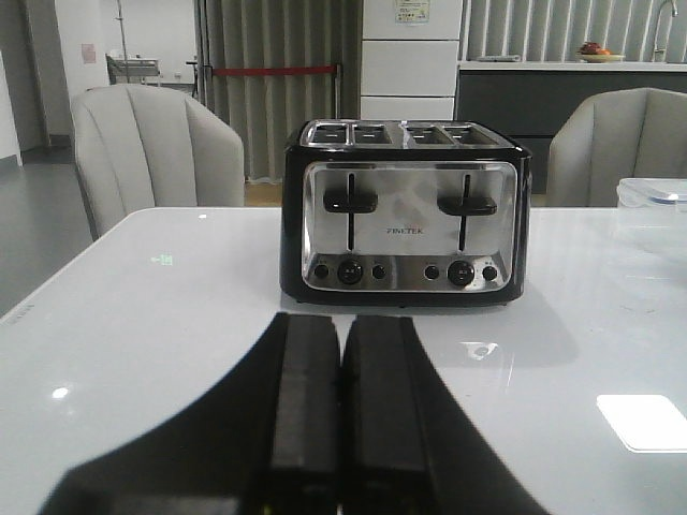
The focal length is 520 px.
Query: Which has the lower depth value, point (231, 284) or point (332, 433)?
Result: Point (332, 433).
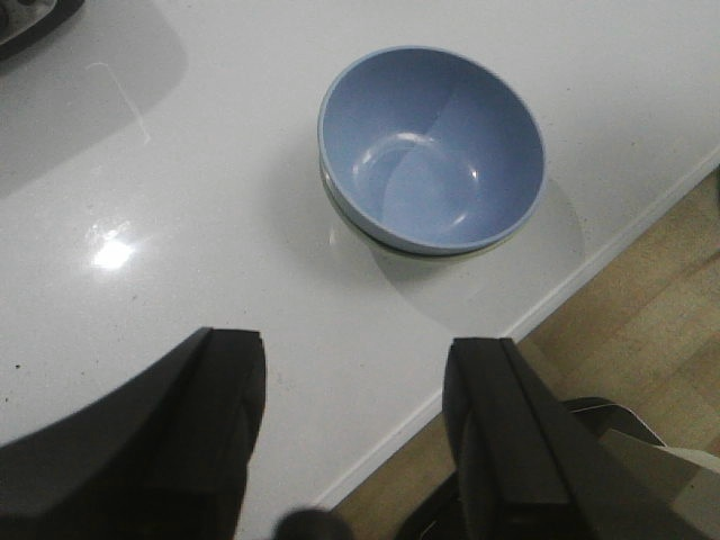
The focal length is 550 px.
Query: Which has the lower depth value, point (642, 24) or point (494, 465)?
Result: Point (494, 465).
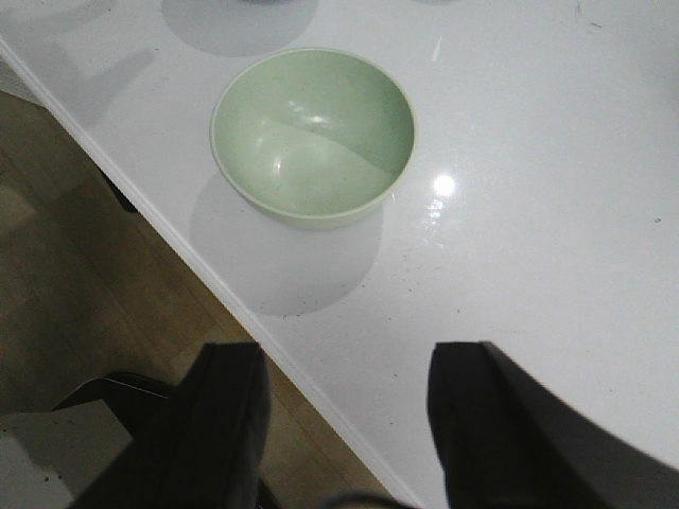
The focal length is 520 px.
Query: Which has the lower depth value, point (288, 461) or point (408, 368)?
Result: Point (408, 368).
